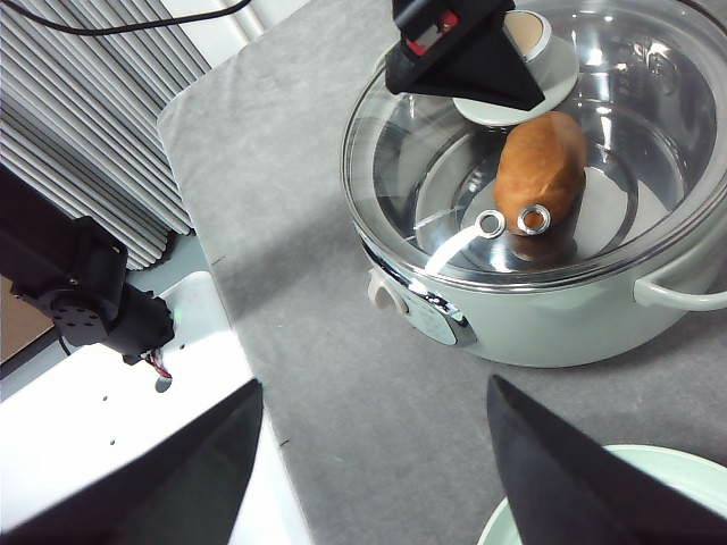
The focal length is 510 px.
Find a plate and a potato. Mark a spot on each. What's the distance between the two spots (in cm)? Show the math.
Plate: at (698, 477), depth ~ 29.5 cm
Potato: at (543, 152), depth ~ 33.9 cm
Difference across the image ~ 21.0 cm
Depth difference = 33.9 - 29.5 = 4.4 cm
Total distance = sqrt(difference across the image**2 + depth difference**2) = sqrt(21.0**2 + 4.4**2) = 21.5 cm
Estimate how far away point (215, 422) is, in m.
0.100
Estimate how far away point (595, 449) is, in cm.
9.0
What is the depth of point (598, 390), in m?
0.355
